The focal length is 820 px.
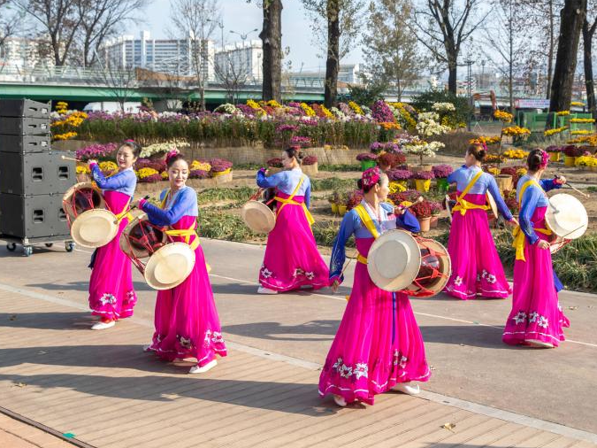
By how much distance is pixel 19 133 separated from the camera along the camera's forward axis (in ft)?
42.6

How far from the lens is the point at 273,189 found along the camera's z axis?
35.1 ft

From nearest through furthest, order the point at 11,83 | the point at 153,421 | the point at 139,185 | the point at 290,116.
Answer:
1. the point at 153,421
2. the point at 139,185
3. the point at 290,116
4. the point at 11,83

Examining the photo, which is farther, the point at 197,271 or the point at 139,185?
the point at 139,185

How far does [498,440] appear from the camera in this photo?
544 centimetres

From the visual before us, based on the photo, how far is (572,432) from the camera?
5.56 m

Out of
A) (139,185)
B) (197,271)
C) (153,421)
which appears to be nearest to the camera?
(153,421)

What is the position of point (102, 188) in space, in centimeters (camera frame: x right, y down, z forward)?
(-208, -38, 879)

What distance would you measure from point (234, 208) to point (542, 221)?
10910mm

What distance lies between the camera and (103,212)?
26.8ft

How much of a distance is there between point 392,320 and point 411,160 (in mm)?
18854

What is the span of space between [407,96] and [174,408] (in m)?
69.1

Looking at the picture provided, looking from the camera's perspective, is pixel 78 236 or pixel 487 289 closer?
pixel 78 236

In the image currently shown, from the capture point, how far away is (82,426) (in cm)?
583

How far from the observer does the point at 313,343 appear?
8085 millimetres

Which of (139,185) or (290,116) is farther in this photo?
(290,116)

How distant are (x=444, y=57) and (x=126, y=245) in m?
47.2

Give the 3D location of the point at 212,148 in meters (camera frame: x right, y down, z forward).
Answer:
(-2.75, -2.43, 26.39)

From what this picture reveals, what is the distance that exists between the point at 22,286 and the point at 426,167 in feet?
39.6

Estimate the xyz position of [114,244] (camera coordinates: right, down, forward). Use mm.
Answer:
(-1935, 218, 8722)

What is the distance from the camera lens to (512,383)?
6692mm

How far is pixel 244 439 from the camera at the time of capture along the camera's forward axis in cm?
554

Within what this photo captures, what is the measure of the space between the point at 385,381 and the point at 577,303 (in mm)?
4370
